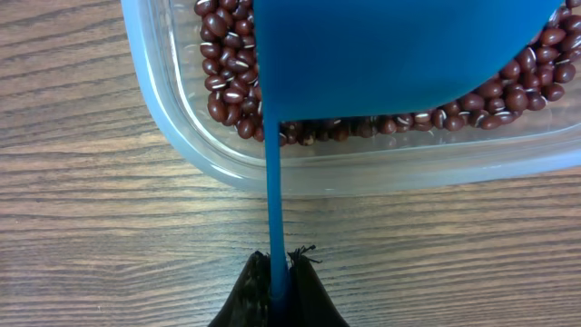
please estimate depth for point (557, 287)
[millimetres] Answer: It's 167mm away.
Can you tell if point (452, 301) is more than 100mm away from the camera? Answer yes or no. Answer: Yes.
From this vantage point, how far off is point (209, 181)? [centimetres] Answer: I'd say 16cm.
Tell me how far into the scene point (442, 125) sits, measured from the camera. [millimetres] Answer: 123mm from the camera.
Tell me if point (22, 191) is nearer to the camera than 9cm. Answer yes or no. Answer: No.
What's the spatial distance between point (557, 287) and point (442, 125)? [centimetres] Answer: I'd say 13cm.
